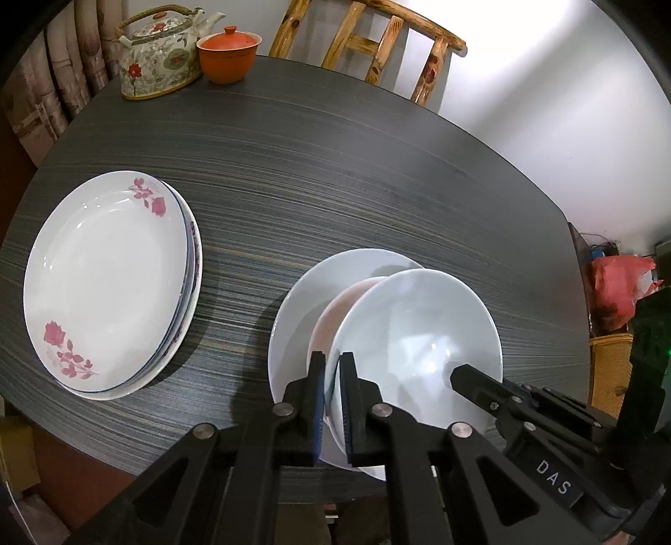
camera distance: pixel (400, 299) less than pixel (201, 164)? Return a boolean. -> True
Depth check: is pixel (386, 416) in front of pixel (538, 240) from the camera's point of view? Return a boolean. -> True
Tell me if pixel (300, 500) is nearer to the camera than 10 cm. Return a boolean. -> False
